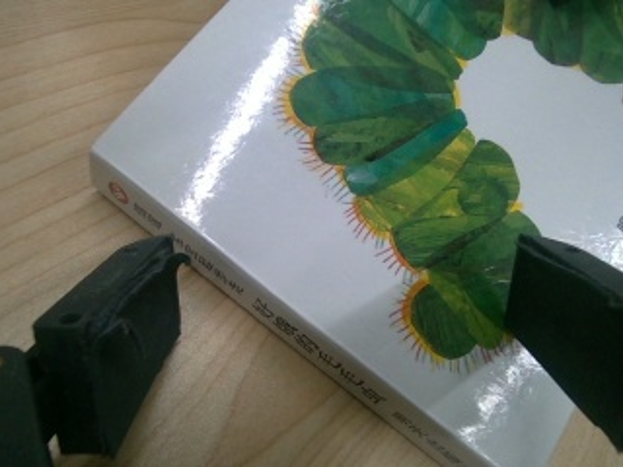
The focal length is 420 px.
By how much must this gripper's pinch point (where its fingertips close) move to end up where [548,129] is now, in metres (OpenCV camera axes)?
(0.057, -0.035, 0.000)

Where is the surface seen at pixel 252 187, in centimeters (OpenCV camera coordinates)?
(-1.5, -1.2, 10.7)

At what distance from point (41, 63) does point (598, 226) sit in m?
0.167

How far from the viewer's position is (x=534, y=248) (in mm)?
86

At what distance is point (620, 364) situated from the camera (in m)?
0.065

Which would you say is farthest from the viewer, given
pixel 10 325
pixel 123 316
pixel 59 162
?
pixel 59 162

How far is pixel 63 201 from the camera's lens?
109 mm

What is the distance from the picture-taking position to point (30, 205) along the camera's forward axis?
105 mm

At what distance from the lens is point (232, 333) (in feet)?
0.352

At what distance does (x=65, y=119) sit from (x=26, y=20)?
0.046 m

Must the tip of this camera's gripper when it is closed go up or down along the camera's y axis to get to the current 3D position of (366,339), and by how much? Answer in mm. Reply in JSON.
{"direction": "down", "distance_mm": 18}

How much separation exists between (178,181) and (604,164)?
0.112 meters

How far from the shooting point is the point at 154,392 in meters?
0.094

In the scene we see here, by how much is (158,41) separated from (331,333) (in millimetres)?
125

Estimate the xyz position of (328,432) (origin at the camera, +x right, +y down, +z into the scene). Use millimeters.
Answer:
(4, 49, 103)

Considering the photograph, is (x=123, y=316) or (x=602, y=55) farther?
(x=602, y=55)

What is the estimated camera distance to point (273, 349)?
0.358 ft

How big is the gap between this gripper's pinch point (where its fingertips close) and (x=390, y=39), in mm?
62

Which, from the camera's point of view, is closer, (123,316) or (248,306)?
(123,316)

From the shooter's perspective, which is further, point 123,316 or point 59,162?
point 59,162

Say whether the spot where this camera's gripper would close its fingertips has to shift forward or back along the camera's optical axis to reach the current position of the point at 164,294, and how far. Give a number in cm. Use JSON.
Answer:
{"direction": "back", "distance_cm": 3.3}

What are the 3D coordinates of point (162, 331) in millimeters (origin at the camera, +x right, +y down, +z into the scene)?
(-29, 19, 81)

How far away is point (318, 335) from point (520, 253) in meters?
0.048

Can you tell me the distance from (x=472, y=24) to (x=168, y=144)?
0.101 m

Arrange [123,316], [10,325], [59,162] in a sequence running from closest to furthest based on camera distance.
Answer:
1. [123,316]
2. [10,325]
3. [59,162]

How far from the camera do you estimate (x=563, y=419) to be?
0.093 metres

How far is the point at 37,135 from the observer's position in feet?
0.383
